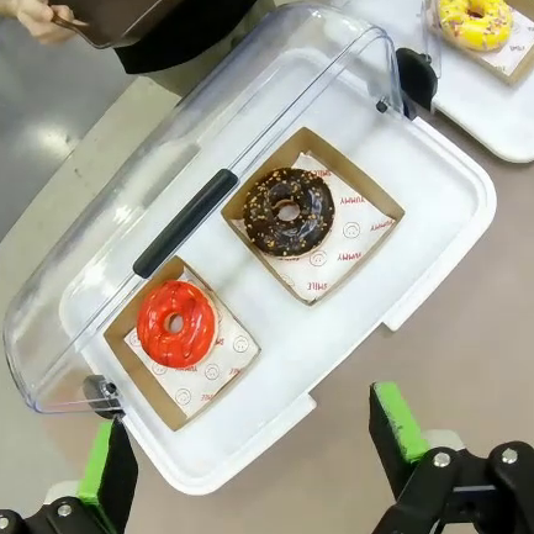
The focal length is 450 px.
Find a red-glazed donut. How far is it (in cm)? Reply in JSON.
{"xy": [174, 347], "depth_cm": 45.7}
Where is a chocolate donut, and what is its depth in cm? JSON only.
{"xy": [284, 188], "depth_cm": 43.9}
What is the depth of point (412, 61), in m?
0.353
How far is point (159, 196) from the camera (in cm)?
31.4
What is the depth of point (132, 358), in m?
0.494
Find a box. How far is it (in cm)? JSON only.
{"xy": [306, 141], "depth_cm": 45.1}
